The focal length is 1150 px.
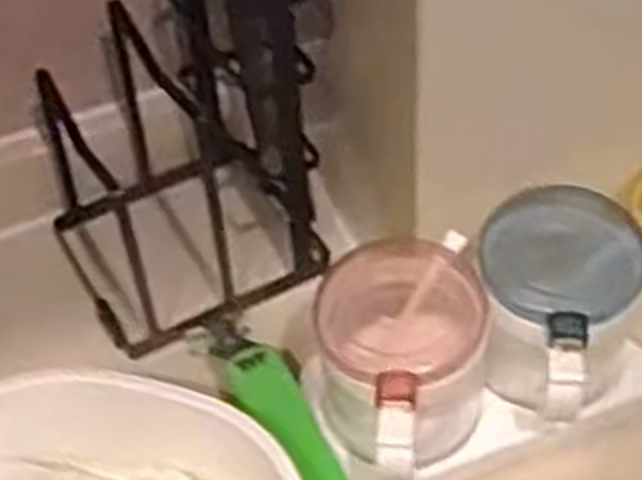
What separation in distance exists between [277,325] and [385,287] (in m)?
0.114

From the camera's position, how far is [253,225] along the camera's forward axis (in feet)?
2.427

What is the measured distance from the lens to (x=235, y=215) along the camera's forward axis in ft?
2.426

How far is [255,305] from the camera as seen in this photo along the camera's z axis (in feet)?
2.258

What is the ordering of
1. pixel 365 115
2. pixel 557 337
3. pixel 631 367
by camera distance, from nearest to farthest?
pixel 557 337 < pixel 631 367 < pixel 365 115

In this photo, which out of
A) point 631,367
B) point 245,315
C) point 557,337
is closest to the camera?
point 557,337

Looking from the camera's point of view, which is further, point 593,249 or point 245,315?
point 245,315

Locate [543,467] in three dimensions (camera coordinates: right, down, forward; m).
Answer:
(0.115, 0.118, 0.592)

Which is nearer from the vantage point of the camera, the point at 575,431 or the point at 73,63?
the point at 575,431

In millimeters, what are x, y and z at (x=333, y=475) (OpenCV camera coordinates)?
(6, 120, 587)

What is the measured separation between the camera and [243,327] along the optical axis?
676mm

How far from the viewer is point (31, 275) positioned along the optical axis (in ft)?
2.450

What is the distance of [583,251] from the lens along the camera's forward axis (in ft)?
1.926

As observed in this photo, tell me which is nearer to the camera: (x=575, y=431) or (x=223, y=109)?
(x=575, y=431)

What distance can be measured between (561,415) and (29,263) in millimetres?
368

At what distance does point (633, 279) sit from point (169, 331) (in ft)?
0.876

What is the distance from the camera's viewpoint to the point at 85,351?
2.475 feet

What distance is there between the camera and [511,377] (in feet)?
2.006

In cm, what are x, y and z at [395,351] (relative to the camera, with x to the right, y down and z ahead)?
(3.8, 5.7, 58.9)

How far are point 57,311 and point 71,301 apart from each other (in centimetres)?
1.1

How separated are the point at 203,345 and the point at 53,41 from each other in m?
0.207

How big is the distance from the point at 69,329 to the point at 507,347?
0.300 metres

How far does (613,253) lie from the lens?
0.581 m
